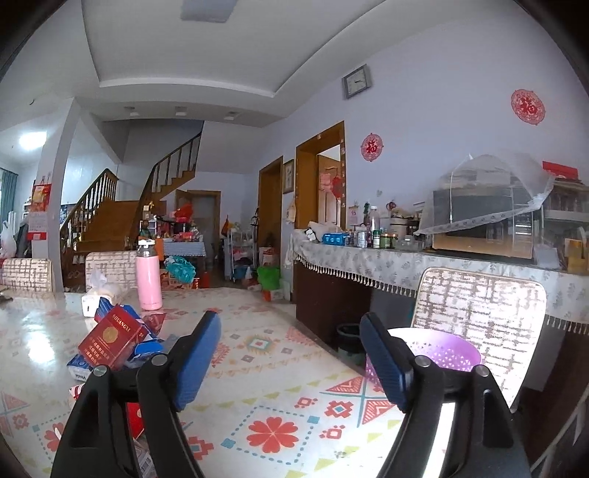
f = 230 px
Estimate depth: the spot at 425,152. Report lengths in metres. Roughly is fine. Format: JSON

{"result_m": 1.3}

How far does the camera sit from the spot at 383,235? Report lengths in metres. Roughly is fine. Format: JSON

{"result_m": 1.2}

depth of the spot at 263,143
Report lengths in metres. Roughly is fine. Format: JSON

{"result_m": 4.1}

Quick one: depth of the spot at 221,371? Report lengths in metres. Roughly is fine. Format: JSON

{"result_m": 0.3}

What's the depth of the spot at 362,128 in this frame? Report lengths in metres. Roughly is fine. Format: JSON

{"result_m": 1.8}

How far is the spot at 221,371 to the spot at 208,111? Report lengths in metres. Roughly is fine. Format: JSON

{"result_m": 4.0}

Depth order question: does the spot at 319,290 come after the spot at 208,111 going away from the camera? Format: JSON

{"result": false}

